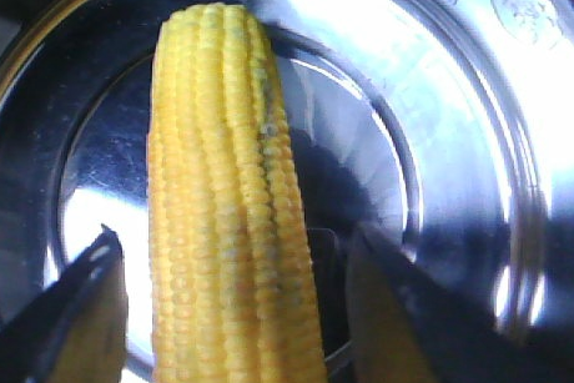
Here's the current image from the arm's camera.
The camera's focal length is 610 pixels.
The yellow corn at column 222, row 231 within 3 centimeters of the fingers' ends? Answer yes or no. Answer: No
